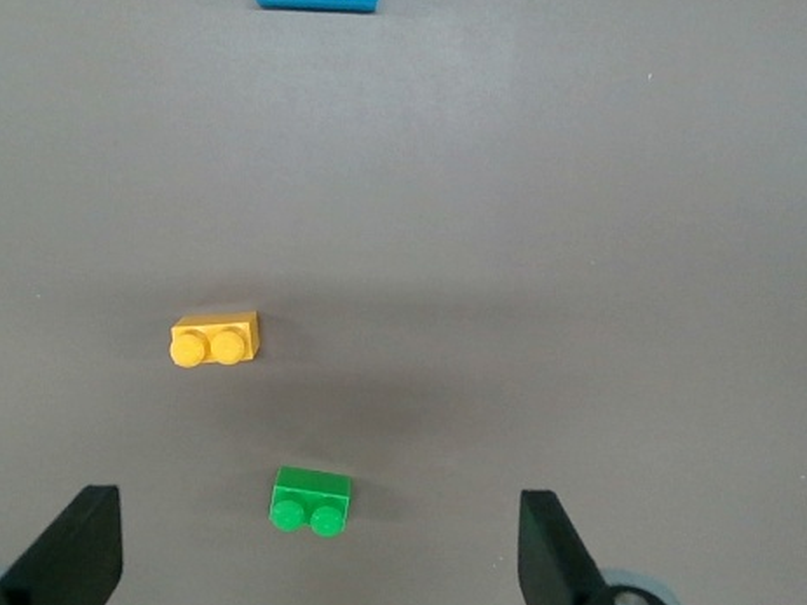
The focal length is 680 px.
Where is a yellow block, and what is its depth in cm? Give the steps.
Location: (223, 337)
Opposite edges: (172, 342), (259, 337)
Size in the image = √((259 − 172)² + (342 − 337)²) = 87 px
Actual size ≈ 6.6 cm
Distance from the camera = focal length × actual size / size in the image = 680 × 6.6 / 87 = 51.6 cm
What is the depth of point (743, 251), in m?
0.566
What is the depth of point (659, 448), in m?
0.590
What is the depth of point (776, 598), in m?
0.614
